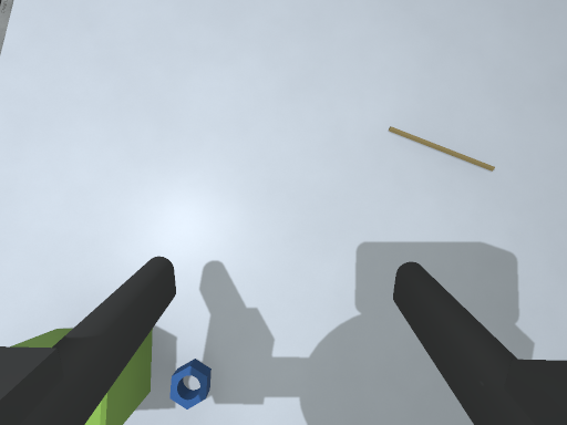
Q1. Nearer to camera: the point at (71, 14), or the nut at pixel (186, 393)?
A1. The nut at pixel (186, 393) is in front.

Q2. What's the range from the camera to the point at (34, 257)?
A2. Looks like 16 centimeters.

Q3. What distance is the point at (370, 377) from the camera at?
A3. I'd estimate 16 centimeters.

Q4. What's the depth of the point at (463, 298) in this frame?
A4. It's roughly 17 centimeters from the lens.

Q5. What is the Euclidean distance between the nut at pixel (186, 393) and the point at (269, 178)?
A5. Somewhere around 13 centimeters.

Q6. Can you tell how far the point at (75, 81) is from the camera?
A6. The camera is 18 centimeters from the point at (75, 81).

Q7. Range to the point at (129, 231)?
A7. It's 17 centimeters away.

